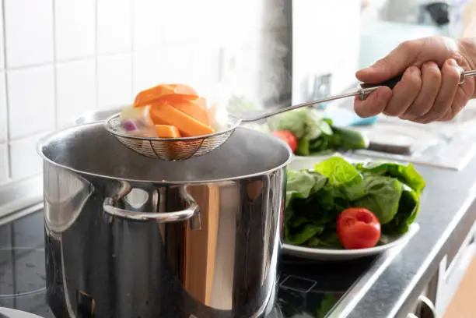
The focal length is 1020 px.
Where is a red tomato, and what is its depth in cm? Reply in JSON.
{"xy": [358, 228], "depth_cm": 126.7}
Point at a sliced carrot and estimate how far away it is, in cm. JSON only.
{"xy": [178, 120], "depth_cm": 113.9}
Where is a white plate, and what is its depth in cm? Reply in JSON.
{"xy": [348, 252], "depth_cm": 125.8}
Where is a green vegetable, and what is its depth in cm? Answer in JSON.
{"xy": [348, 192], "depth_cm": 132.0}
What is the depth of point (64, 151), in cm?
114.2
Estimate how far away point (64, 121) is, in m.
1.411
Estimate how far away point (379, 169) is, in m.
1.405
